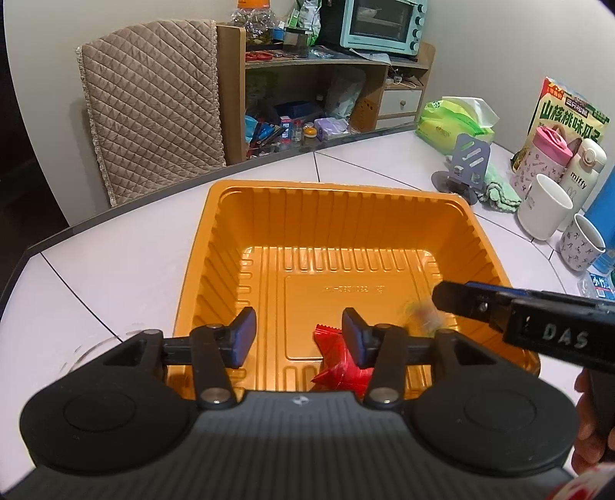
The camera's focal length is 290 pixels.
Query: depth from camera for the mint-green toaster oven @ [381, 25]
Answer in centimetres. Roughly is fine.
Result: Depth: 88 centimetres.
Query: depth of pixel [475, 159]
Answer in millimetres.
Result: Around 363 millimetres.
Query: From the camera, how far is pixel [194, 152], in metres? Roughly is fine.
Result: I'd estimate 0.91 metres.
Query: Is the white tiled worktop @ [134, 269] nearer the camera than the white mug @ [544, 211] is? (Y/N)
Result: Y
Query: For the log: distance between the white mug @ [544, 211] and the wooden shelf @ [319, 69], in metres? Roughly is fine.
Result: They're about 1.19 metres apart.
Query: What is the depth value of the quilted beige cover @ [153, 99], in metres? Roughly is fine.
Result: Depth: 0.72 metres.
